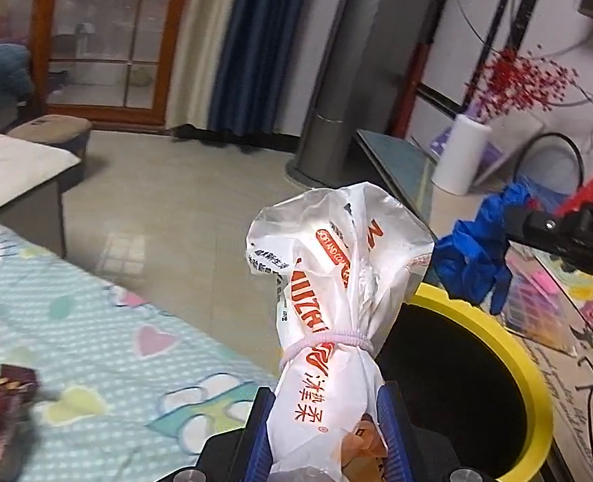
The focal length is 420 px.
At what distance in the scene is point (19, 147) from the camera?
0.764 metres

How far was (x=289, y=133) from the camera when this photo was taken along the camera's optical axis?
2175 mm

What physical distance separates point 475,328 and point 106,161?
1.734m

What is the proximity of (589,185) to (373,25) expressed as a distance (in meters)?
1.105

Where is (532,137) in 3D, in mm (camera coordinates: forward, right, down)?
(1016, 639, -306)

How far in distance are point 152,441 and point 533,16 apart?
1.453 m

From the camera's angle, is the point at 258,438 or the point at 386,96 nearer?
the point at 258,438

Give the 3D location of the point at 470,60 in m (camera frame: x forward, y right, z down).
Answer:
(1.408, 0.638, -0.705)

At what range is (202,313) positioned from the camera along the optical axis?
1090mm

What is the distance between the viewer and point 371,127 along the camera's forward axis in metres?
1.833

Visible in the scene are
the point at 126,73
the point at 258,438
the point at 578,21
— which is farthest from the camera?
the point at 126,73

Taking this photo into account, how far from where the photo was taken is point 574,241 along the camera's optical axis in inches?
7.12

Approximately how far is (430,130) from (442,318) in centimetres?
138.9

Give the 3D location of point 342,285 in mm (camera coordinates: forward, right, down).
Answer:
(144, 16, 15)

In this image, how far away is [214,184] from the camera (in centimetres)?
174.0

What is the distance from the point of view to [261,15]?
1.693 m

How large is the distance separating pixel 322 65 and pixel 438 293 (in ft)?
4.972

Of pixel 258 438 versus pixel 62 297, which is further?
pixel 62 297

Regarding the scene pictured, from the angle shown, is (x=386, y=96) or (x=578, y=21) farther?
(x=386, y=96)

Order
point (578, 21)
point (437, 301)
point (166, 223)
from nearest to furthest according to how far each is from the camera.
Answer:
point (437, 301), point (578, 21), point (166, 223)

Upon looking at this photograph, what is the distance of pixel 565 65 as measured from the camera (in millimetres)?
928

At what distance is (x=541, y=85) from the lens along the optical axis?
0.829 metres

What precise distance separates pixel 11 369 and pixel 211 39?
1.883m
